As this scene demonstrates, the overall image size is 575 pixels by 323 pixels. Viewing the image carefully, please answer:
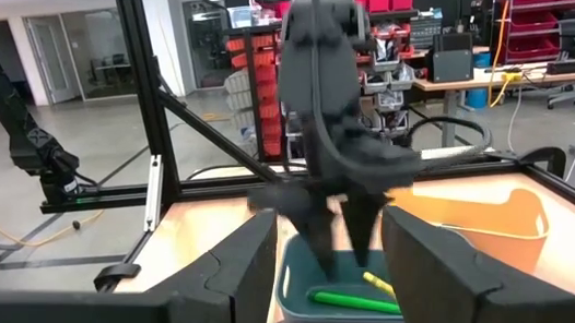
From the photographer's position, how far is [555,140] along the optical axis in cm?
295.3

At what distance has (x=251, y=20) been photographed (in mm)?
2614

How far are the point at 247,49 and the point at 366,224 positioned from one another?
2.393 m

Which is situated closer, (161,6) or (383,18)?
(383,18)

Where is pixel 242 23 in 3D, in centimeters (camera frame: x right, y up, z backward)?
(-34.1, 104.0, -264.7)

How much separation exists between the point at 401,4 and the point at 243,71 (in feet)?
4.054

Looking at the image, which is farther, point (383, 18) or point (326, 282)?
point (383, 18)

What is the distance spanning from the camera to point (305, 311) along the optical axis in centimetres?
41.1

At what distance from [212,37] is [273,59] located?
2895mm

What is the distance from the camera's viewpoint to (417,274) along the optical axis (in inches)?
3.20

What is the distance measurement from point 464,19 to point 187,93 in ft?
12.539

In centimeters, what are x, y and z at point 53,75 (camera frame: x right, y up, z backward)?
(-353.3, 129.2, -530.4)

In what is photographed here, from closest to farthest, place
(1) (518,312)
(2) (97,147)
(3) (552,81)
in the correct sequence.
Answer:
(1) (518,312), (3) (552,81), (2) (97,147)

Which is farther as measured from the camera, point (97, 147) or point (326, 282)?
point (97, 147)

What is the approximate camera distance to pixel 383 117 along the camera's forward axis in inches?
90.53

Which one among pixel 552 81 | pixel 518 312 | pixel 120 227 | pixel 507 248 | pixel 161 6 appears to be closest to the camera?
pixel 518 312

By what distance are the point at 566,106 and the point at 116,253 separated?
4680mm

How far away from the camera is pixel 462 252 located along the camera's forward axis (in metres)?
0.073

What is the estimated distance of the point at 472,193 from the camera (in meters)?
0.643

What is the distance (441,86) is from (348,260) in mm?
2005

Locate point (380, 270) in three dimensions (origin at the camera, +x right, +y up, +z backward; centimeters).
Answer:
(11.5, -13.4, -43.3)

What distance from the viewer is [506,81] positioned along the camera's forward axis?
2.060 meters

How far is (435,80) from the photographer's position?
2187 mm
